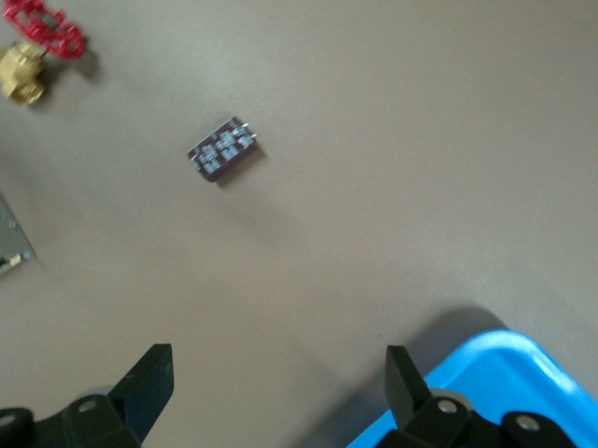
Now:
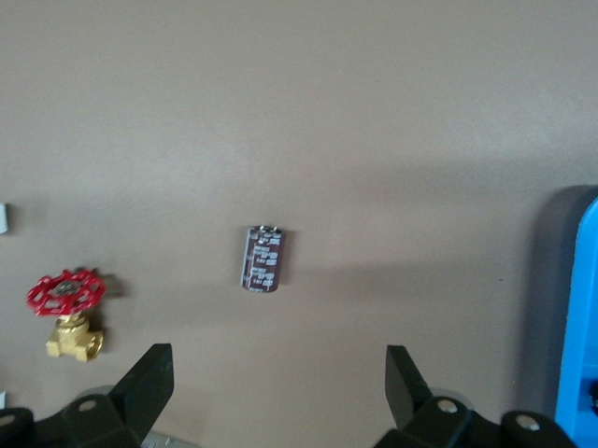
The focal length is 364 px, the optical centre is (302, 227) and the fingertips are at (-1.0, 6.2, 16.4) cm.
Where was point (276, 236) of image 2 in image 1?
[248, 139]
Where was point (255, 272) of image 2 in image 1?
[207, 151]
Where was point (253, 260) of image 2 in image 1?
[214, 141]
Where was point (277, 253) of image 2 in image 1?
[237, 152]
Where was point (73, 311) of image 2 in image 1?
[36, 42]
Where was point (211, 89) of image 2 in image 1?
out of view
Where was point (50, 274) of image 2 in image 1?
[47, 2]
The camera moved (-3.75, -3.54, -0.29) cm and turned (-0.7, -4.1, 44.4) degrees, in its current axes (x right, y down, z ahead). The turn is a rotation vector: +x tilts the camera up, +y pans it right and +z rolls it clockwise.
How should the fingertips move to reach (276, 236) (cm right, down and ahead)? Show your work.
Match in image 1: (248, 139)
Lens distortion: small
Without the rotation = (248, 139) rotated by (0.7, 4.1, -44.4) degrees = (225, 189)
Shift in x = 225 − 276 = -51 px
Pixels from centre = 225 − 302 = -77 px
Depth = (focal length × move right − pixels from centre × move ahead) / shift = (364 × (-3.75) − (-77) × (-0.29)) / (-51) = (-1365 − 22.33) / (-51) = -1387.33 / (-51) = 27.2 cm
Right of the camera = (x − centre x) × depth / focal length = (276 − 302) × 27.2 / 364 = -1.9 cm
Down from the camera = (y − centre y) × depth / focal length = (236 − 227) × 27.2 / 364 = 0.7 cm
From the fingertips = (right, down, depth) − fingertips = (-1.9, 0.7, 27.2) − (-1.0, 6.2, 16.4) = (-0.9, -5.5, 10.8) cm
Would closing now pinch that exact spot? no
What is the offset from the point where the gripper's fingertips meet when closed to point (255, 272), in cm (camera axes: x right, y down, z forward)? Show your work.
Match in image 1: (207, 151)
Lens distortion: small
Without the rotation = (207, 151) rotated by (0.7, 4.1, -44.4) degrees = (205, 225)
Shift in x = 205 − 255 = -50 px
Pixels from centre = 205 − 302 = -97 px
Depth = (focal length × move right − pixels from centre × move ahead) / shift = (364 × (-3.75) − (-97) × (-0.29)) / (-50) = (-1365 − 28.13) / (-50) = -1393.13 / (-50) = 27.9 cm
Right of the camera = (x − centre x) × depth / focal length = (255 − 302) × 27.9 / 364 = -3.6 cm
Down from the camera = (y − centre y) × depth / focal length = (272 − 227) × 27.9 / 364 = 3.4 cm
From the fingertips = (right, down, depth) − fingertips = (-3.6, 3.4, 27.9) − (-1.0, 6.2, 16.4) = (-2.6, -2.8, 11.5) cm
Would closing now pinch that exact spot? no
